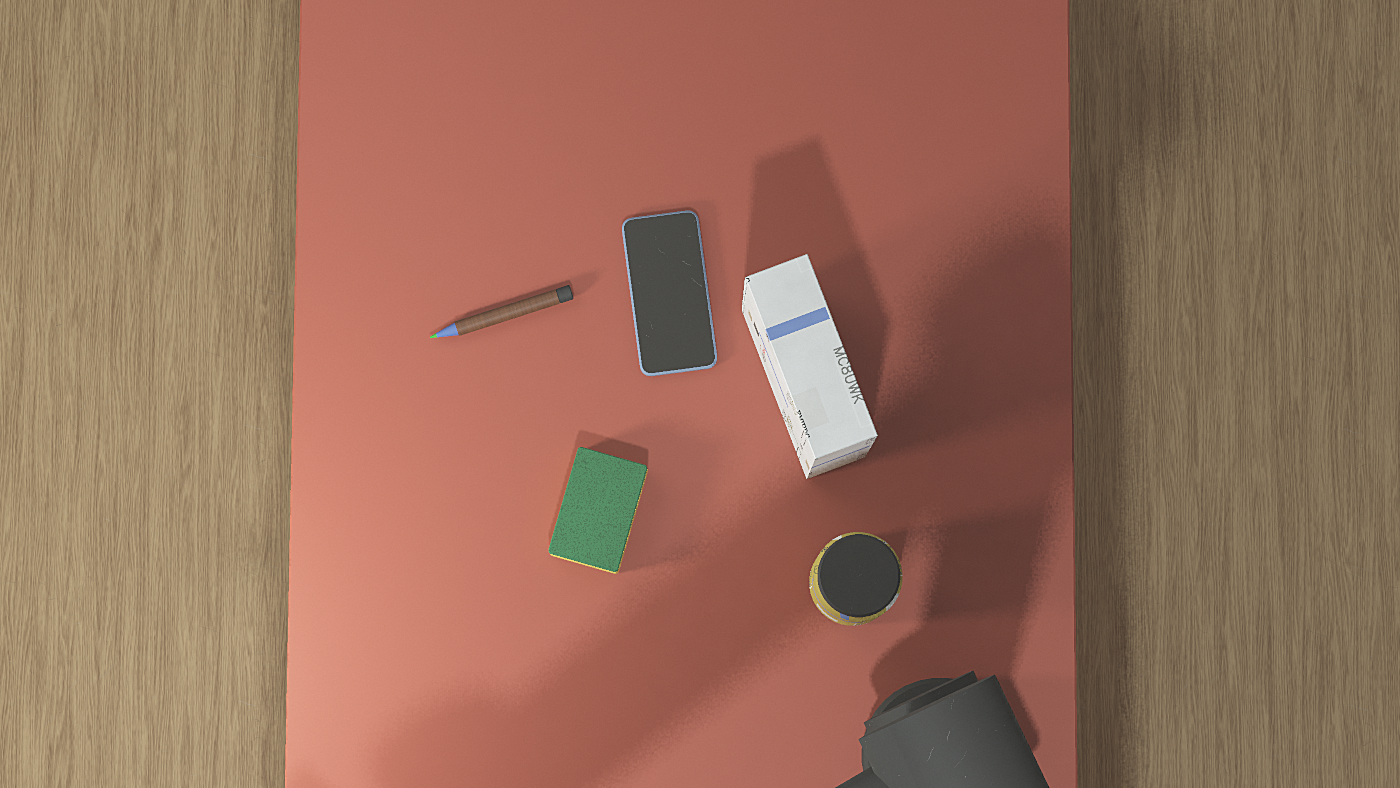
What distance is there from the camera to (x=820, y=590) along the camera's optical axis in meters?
2.59

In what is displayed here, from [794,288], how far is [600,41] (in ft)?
1.21

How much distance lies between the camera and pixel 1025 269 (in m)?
2.74

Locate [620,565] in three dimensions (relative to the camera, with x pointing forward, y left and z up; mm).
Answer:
(2704, 72, -155)

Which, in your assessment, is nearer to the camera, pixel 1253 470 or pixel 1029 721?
pixel 1029 721

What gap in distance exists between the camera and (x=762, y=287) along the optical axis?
8.343 ft

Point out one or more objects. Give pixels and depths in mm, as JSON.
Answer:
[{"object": "marker", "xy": [507, 312], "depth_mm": 2724}, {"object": "phone", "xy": [669, 293], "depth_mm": 2731}]

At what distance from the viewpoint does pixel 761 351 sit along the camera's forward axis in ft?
8.80

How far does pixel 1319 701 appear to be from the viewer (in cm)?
344.7

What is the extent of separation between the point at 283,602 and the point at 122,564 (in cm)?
19.2

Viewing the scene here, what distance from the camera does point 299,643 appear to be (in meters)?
2.70

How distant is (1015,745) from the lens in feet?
6.76

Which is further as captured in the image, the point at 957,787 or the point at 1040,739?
the point at 1040,739

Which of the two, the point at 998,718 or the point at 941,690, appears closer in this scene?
the point at 998,718

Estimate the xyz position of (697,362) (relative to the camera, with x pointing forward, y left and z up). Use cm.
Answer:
(272.4, 0.2, 2.9)

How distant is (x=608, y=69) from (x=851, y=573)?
53.2 cm

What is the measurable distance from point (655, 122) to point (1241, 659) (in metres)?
1.11

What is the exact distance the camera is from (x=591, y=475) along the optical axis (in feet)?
8.82
